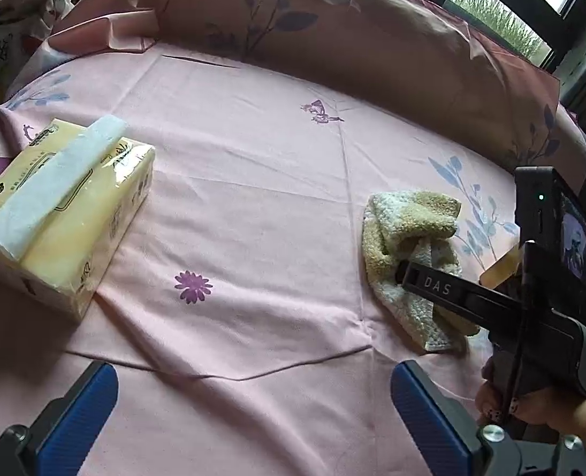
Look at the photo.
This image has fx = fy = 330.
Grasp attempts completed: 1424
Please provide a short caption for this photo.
Items resting on pink floral fabric

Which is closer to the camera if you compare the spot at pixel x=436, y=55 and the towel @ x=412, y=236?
towel @ x=412, y=236

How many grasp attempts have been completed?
1424 grasp attempts

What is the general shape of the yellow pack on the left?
A rectangular block

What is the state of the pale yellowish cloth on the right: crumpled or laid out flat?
The cloth is crumpled.

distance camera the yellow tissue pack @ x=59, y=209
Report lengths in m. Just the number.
0.14

